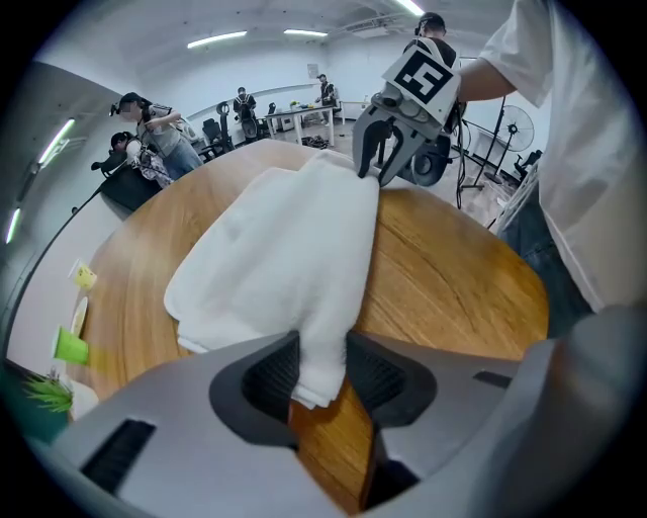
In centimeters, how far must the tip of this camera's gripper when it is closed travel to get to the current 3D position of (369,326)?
3.0

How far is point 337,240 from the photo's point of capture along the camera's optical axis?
0.14 metres

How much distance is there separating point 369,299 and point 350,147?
315.7cm

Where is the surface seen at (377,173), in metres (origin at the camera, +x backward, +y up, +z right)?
(-0.226, 0.141, 0.092)

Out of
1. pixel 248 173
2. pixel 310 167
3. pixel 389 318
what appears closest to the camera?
pixel 389 318

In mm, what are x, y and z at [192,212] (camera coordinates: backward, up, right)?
(-245, 91, -261)

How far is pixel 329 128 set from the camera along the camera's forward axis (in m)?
2.35

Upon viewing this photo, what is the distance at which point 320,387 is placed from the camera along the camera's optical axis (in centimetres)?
8.8

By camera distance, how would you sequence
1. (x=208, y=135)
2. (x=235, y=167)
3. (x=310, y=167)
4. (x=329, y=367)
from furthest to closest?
(x=208, y=135) > (x=235, y=167) > (x=310, y=167) > (x=329, y=367)

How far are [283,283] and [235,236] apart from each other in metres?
0.11

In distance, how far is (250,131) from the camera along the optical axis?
3002mm

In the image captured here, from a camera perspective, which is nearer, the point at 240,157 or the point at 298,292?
the point at 298,292

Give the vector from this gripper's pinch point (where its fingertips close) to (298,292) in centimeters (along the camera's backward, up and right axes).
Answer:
(-0.9, 2.6, -2.7)

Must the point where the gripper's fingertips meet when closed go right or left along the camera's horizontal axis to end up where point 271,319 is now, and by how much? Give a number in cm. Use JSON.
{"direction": "left", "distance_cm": 4.8}

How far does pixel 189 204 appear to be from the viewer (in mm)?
270

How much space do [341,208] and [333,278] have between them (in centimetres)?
7.9

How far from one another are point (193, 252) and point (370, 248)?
8.81 inches

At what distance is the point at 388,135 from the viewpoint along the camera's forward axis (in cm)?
19.3

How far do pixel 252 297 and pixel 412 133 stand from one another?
278mm

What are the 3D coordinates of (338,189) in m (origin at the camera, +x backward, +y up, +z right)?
(-0.178, 0.085, 0.020)

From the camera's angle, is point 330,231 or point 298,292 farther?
point 330,231

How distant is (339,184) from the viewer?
0.18 meters

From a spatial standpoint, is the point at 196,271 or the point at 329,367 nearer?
the point at 329,367

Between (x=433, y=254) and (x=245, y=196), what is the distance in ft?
0.96

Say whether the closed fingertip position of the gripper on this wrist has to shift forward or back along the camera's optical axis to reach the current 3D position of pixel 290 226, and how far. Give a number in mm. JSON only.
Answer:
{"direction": "forward", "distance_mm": 41}

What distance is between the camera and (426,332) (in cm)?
10.4

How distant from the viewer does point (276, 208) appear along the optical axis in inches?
7.18
